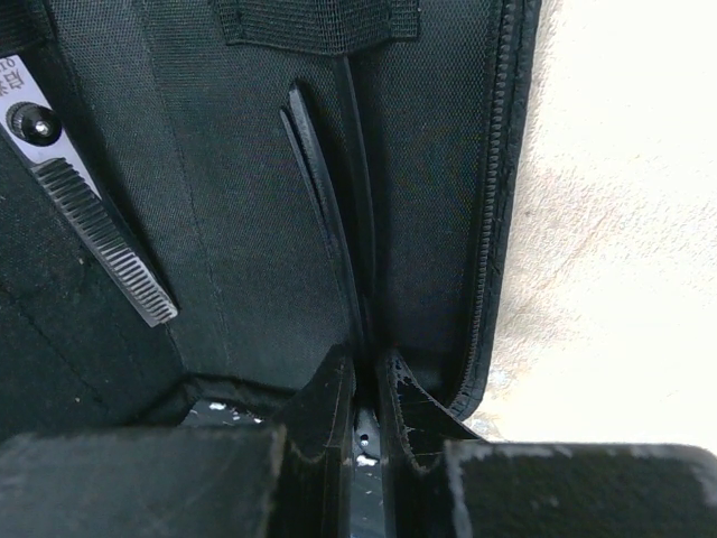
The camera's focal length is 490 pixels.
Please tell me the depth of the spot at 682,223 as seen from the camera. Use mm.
109mm
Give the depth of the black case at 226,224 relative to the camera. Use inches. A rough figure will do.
6in
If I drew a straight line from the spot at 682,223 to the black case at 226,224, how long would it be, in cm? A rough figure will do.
12cm
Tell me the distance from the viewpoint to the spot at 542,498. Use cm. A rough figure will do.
3cm
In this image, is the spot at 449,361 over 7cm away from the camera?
yep
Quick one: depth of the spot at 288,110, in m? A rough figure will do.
0.12m
